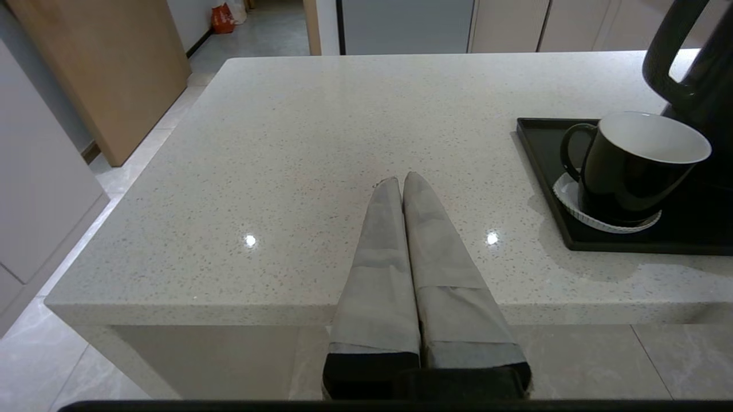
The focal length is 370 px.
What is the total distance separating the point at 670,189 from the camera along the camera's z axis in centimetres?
33.5

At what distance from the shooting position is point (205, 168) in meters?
0.494

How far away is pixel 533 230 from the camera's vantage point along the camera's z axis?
1.322ft

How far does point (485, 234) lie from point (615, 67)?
0.565 m

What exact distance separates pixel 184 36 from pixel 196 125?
10.330 feet

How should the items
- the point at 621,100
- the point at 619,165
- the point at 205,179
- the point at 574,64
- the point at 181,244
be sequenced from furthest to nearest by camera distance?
the point at 574,64, the point at 621,100, the point at 205,179, the point at 181,244, the point at 619,165

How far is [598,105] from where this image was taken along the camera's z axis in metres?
0.607

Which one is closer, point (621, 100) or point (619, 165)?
point (619, 165)

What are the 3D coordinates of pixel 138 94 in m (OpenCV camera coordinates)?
(-1.416, -0.725, 2.255)

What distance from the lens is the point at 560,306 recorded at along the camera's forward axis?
0.337 metres

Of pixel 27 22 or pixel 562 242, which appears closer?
pixel 562 242

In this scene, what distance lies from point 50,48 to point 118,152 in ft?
1.944

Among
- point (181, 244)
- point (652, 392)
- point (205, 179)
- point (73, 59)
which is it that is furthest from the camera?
point (73, 59)

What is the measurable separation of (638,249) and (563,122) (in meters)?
0.250

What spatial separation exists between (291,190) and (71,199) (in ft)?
5.616

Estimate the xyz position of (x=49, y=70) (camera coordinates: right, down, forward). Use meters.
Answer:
(-1.520, -0.680, 1.744)

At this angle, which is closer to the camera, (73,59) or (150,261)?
(150,261)

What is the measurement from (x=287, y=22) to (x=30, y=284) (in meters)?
3.376

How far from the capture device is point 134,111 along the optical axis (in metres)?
2.215

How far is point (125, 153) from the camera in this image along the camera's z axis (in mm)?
2128

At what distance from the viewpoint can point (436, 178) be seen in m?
0.475

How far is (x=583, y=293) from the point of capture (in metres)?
0.341

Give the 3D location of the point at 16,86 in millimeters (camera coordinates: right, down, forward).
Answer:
(-1325, -475, 1381)
